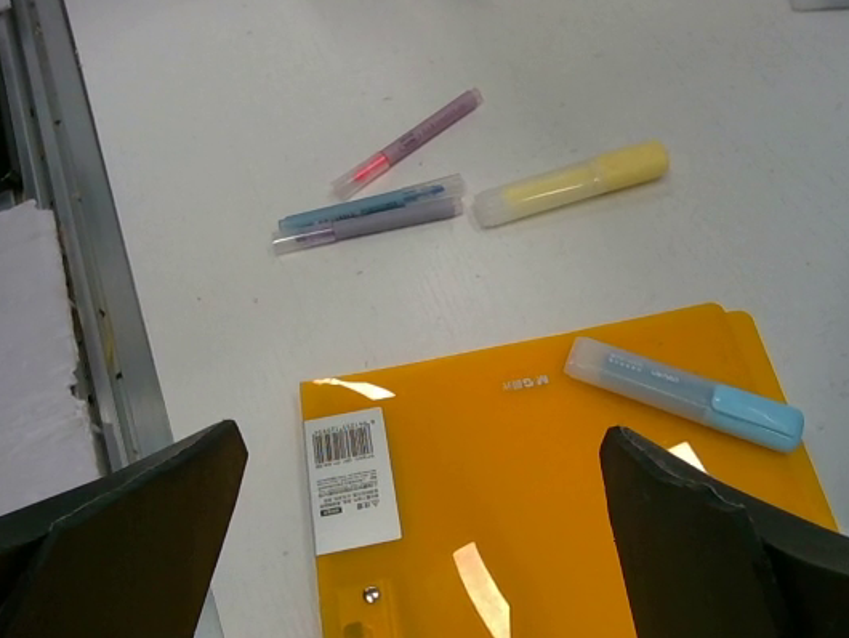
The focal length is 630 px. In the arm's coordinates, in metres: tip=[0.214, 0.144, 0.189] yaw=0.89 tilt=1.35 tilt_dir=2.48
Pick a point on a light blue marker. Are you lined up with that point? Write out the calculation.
Light blue marker: at (683, 391)
Where the gripper would land if it went straight down: (464, 562)
Error right in the image ≈ 0.111 m
Error up in the image ≈ 0.078 m
Image right, in the arm's axes = (cos(yaw), sin(yaw)) = (cos(0.89), sin(0.89)) = (0.629, 0.777)
Image up, in the arm's axes = (-sin(yaw), cos(yaw)) = (-0.777, 0.629)
Move = error right × image right + error up × image up = 0.111 × (0.629, 0.777) + 0.078 × (-0.777, 0.629) = (0.009, 0.135) m
New position = tip + move = (0.214, 0.144) + (0.009, 0.135) = (0.223, 0.279) m
Length of the move = √(0.009² + 0.135²) = 0.135 m
Lined up (within 0.02 m)? 0.135 ≥ 0.02, so no
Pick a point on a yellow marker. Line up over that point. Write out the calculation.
Yellow marker: at (572, 183)
Where the gripper would land if it went straight down: (464, 562)
Error right in the image ≈ 0.068 m
Error up in the image ≈ 0.217 m
Image right, in the arm's axes = (cos(yaw), sin(yaw)) = (cos(0.89), sin(0.89)) = (0.629, 0.777)
Image up, in the arm's axes = (-sin(yaw), cos(yaw)) = (-0.777, 0.629)
Move = error right × image right + error up × image up = 0.068 × (0.629, 0.777) + 0.217 × (-0.777, 0.629) = (-0.126, 0.189) m
New position = tip + move = (0.214, 0.144) + (-0.126, 0.189) = (0.088, 0.333) m
Length of the move = √((-0.126)² + 0.189²) = 0.227 m
Already lined up (within 0.02 m)? 0.227 ≥ 0.02, so no
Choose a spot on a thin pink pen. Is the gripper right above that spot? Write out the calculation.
Thin pink pen: at (409, 143)
Where the gripper would land if it went straight down: (464, 562)
Error right in the image ≈ -0.034 m
Error up in the image ≈ 0.268 m
Image right, in the arm's axes = (cos(yaw), sin(yaw)) = (cos(0.89), sin(0.89)) = (0.629, 0.777)
Image up, in the arm's axes = (-sin(yaw), cos(yaw)) = (-0.777, 0.629)
Move = error right × image right + error up × image up = -0.034 × (0.629, 0.777) + 0.268 × (-0.777, 0.629) = (-0.230, 0.142) m
New position = tip + move = (0.214, 0.144) + (-0.230, 0.142) = (-0.016, 0.286) m
Length of the move = √((-0.230)² + 0.142²) = 0.270 m
Lined up (within 0.02 m)? 0.270 ≥ 0.02, so no
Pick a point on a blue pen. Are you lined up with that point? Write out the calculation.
Blue pen: at (364, 207)
Where the gripper would land if it went straight down: (464, 562)
Error right in the image ≈ -0.061 m
Error up in the image ≈ 0.215 m
Image right, in the arm's axes = (cos(yaw), sin(yaw)) = (cos(0.89), sin(0.89)) = (0.629, 0.777)
Image up, in the arm's axes = (-sin(yaw), cos(yaw)) = (-0.777, 0.629)
Move = error right × image right + error up × image up = -0.061 × (0.629, 0.777) + 0.215 × (-0.777, 0.629) = (-0.205, 0.088) m
New position = tip + move = (0.214, 0.144) + (-0.205, 0.088) = (0.009, 0.232) m
Length of the move = √((-0.205)² + 0.088²) = 0.223 m
Lined up (within 0.02 m)? 0.223 ≥ 0.02, so no
